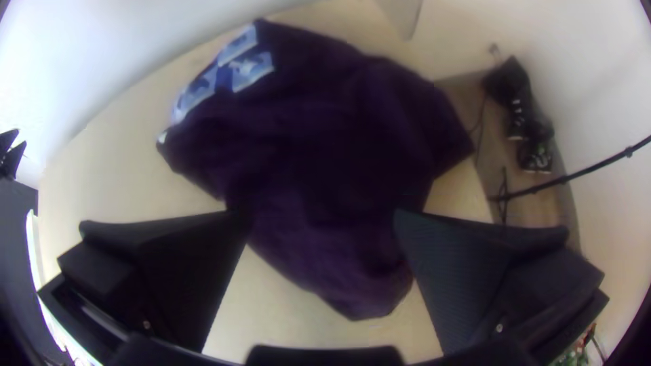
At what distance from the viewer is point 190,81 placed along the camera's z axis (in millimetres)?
308

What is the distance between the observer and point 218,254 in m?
0.075

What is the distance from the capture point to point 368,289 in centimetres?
17.5

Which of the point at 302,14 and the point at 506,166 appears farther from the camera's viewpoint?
the point at 506,166

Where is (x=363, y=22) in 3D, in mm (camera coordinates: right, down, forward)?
(57, -204, 311)

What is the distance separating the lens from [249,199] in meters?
0.219

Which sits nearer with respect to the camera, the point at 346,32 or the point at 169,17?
the point at 346,32

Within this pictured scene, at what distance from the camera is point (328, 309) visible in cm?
20.5

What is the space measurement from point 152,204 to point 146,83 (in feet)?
0.765

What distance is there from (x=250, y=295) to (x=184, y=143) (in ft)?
0.605

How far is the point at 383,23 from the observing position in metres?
0.307

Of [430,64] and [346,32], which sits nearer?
[346,32]

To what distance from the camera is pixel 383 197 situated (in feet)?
0.673

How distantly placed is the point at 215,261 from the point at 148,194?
284 mm

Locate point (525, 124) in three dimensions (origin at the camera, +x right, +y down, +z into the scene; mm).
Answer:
(1162, -182, 980)

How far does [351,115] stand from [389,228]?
11.4 cm

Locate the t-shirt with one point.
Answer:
[326, 149]

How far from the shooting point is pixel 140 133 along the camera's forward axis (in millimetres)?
292
